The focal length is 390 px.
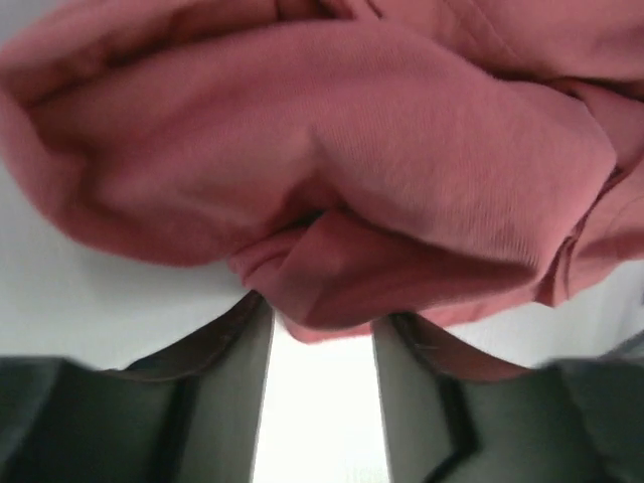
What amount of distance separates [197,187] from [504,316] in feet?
0.694

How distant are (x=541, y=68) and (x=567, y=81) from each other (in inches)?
0.60

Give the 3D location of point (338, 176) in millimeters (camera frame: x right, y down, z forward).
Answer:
(5, -20, 113)

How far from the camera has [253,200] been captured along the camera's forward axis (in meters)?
0.119

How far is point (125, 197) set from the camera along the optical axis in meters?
0.108

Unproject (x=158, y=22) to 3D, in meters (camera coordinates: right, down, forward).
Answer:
(-0.040, -0.055, 0.094)

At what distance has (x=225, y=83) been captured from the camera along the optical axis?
0.104m

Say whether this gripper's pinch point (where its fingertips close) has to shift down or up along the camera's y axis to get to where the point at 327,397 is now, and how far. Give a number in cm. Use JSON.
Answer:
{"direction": "down", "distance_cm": 5.6}

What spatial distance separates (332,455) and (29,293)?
164 mm

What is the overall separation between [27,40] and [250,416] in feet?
0.351

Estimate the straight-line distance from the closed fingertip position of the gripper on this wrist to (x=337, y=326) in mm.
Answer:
23

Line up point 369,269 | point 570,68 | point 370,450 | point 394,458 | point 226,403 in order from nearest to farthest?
1. point 226,403
2. point 394,458
3. point 369,269
4. point 570,68
5. point 370,450

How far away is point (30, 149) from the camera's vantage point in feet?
0.322

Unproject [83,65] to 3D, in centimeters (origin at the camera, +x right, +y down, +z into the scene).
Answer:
(-6.2, -4.6, 9.9)

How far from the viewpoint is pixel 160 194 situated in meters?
0.109

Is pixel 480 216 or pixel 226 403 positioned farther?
pixel 480 216

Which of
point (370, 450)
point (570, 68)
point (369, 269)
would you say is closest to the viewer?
point (369, 269)

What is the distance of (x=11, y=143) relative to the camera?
0.095 metres

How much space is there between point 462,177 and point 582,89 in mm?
92

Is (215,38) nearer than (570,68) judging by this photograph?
Yes

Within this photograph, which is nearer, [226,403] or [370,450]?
[226,403]

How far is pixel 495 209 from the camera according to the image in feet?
0.363

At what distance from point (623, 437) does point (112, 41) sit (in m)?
0.122

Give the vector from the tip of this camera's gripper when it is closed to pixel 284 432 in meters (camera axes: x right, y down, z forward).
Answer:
(-0.016, 0.069, 0.030)

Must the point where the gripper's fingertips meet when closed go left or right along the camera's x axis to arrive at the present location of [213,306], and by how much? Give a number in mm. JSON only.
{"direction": "left", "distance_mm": 37}

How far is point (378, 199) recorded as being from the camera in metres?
0.112

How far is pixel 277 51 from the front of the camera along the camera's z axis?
0.339 ft
